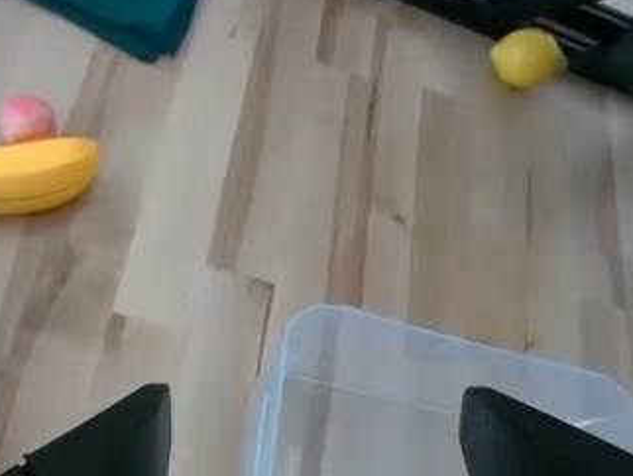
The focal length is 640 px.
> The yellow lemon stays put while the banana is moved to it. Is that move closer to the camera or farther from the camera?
Farther
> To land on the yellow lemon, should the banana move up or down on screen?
Up
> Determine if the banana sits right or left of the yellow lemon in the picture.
Left
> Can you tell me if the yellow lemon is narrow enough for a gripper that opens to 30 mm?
No
